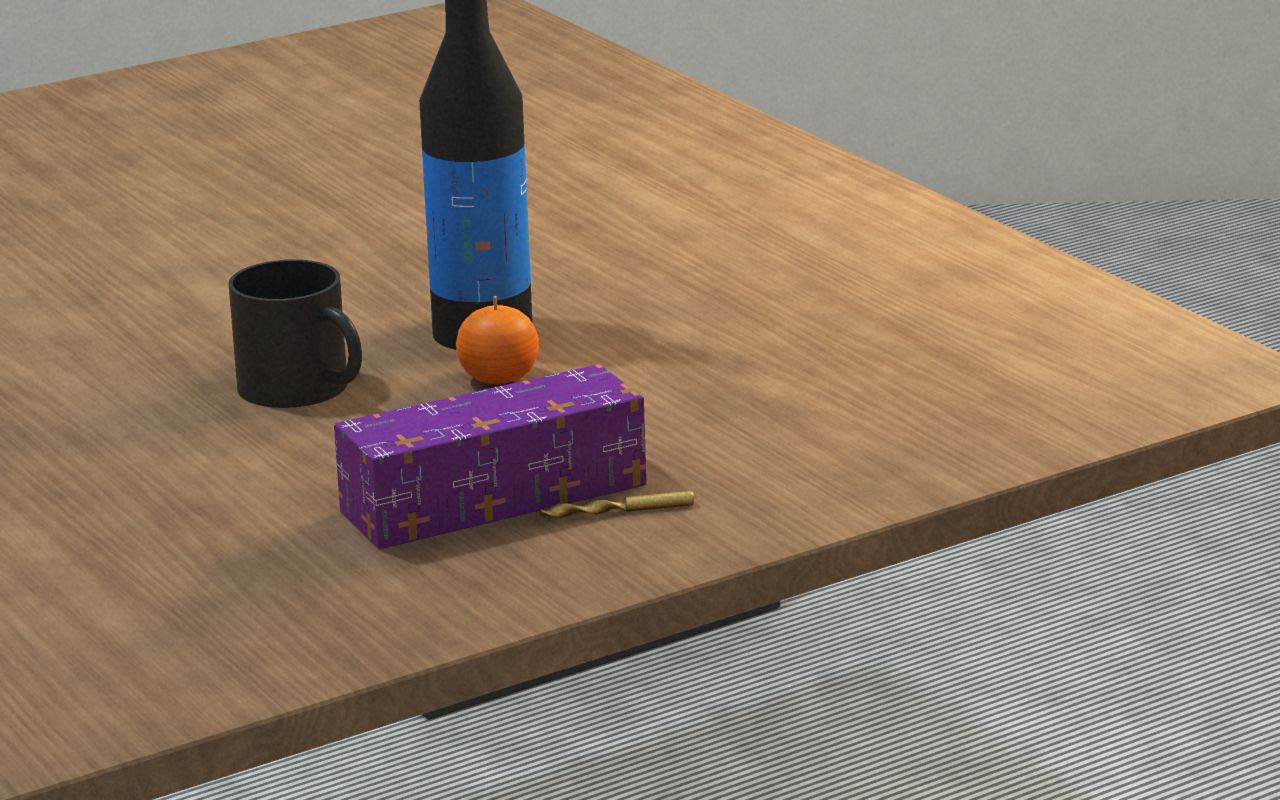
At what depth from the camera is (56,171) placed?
289.5 centimetres

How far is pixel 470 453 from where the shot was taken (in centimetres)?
220.2

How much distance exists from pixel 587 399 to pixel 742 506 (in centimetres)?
12.6

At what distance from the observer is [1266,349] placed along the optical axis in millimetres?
2461

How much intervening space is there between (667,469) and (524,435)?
0.128m

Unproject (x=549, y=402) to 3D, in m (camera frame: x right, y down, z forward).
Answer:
(-0.061, 0.002, 2.245)

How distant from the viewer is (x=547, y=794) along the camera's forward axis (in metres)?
3.761

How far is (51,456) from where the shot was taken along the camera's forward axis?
234.7cm

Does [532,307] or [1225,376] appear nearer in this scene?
[1225,376]

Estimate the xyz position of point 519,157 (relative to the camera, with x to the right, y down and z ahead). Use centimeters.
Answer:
(-8.9, -17.8, 246.0)

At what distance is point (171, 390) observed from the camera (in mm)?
2448

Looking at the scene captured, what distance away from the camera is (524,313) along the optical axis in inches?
98.70

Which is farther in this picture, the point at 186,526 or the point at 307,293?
the point at 307,293

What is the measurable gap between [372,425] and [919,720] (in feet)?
5.849

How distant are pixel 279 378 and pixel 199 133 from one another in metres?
0.628

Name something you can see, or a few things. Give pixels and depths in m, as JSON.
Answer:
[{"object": "box", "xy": [490, 455], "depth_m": 2.210}, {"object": "mug", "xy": [291, 334], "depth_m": 2.391}]

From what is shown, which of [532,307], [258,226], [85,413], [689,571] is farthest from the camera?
[258,226]

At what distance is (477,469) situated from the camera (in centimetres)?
220.9
